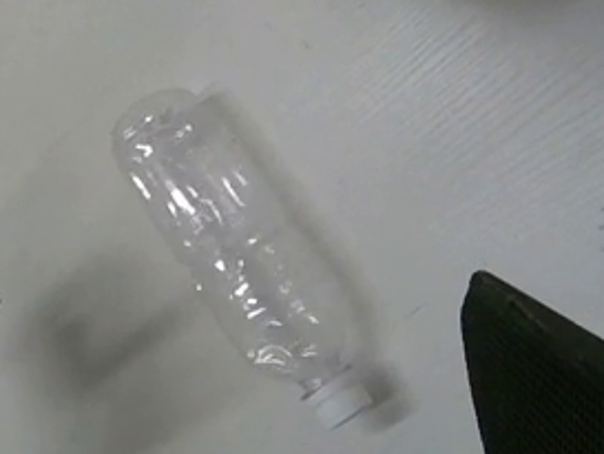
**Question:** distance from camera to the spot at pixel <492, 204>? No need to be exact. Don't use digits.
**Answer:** Forty-five centimetres

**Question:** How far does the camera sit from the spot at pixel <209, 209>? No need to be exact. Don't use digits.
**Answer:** Fifty-four centimetres

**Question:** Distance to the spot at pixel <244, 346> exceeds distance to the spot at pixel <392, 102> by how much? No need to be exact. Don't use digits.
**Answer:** Eight centimetres

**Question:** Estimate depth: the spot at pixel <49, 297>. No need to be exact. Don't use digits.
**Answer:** Sixty-three centimetres

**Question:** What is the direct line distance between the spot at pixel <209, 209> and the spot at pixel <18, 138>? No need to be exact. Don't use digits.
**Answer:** Eighteen centimetres

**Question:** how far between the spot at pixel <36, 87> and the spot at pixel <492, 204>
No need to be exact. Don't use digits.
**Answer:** Thirty-four centimetres

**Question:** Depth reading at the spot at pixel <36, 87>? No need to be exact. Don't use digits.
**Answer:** Sixty-one centimetres

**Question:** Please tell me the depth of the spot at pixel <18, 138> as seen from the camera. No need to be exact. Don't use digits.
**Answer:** Sixty-two centimetres

